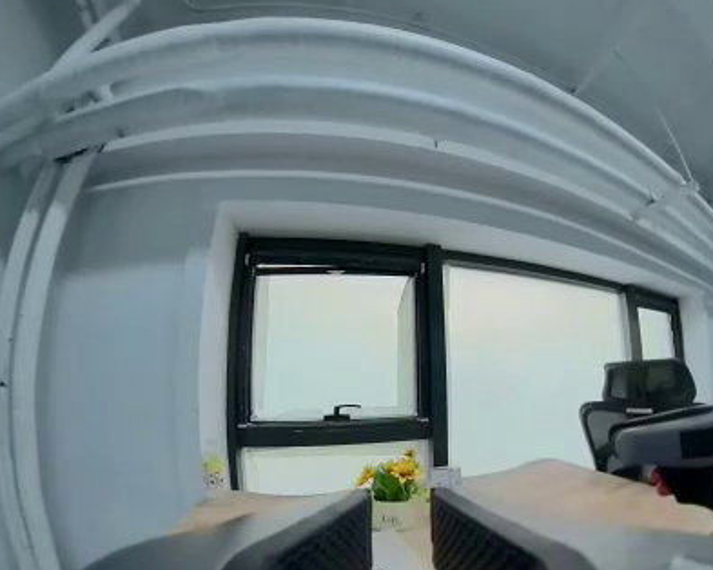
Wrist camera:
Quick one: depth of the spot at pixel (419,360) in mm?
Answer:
1204 millimetres
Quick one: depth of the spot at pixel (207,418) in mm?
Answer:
826 millimetres
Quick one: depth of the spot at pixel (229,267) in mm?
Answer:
1155 millimetres
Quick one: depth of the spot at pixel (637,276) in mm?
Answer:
1310 millimetres
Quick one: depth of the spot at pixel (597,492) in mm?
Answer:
464 millimetres
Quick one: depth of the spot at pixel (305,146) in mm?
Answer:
1083 millimetres
